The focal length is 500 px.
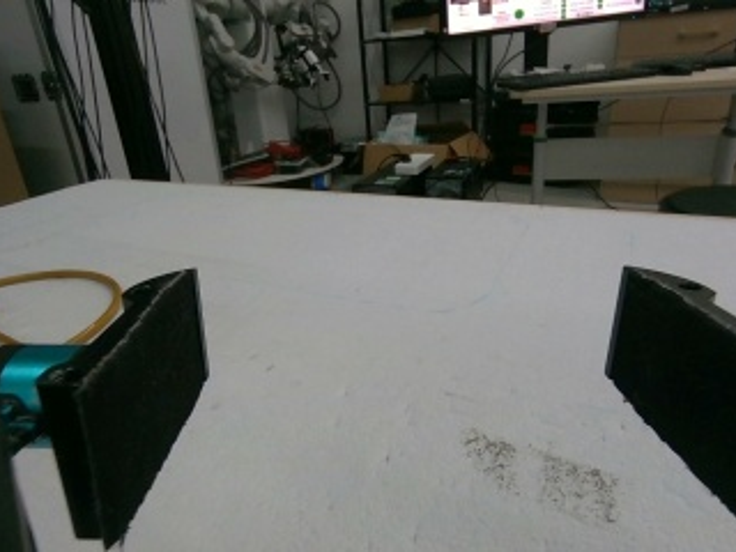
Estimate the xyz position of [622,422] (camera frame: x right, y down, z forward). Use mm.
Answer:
(94, 54, 188)

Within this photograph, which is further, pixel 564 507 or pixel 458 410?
pixel 458 410

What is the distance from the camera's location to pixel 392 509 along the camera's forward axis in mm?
160

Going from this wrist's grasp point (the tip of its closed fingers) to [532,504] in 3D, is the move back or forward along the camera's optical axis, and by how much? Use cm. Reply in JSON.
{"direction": "forward", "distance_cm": 4.5}

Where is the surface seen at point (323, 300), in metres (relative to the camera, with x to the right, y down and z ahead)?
(-0.027, 0.014, 0.296)

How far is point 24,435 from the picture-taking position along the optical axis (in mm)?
64

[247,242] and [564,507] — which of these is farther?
[247,242]

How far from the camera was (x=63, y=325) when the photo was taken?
293mm

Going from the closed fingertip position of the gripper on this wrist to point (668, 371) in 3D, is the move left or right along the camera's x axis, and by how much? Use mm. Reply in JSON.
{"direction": "right", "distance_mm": 44}

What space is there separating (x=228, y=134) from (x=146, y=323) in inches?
113.66

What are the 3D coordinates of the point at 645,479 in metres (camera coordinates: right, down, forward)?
(0.090, 0.066, 0.164)

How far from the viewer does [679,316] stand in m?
0.08

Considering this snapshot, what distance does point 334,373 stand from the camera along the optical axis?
0.23m

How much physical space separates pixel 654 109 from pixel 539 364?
2.49 meters

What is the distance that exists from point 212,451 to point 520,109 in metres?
2.78

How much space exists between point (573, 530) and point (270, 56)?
2.92 meters

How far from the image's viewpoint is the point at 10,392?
0.220 ft

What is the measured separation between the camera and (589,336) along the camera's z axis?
241mm

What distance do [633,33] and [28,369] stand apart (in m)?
2.54

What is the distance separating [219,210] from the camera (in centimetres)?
49.3

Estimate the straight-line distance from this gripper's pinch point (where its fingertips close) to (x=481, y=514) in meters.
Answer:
0.09

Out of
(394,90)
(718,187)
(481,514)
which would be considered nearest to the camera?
(481,514)

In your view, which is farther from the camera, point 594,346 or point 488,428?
point 594,346

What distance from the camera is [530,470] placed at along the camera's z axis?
17.0 centimetres

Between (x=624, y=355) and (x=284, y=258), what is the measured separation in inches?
11.36

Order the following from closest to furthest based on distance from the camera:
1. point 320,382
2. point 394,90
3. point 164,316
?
1. point 164,316
2. point 320,382
3. point 394,90

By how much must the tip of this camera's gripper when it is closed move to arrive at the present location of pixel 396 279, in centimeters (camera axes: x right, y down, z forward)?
(1.2, -0.4, 20.2)
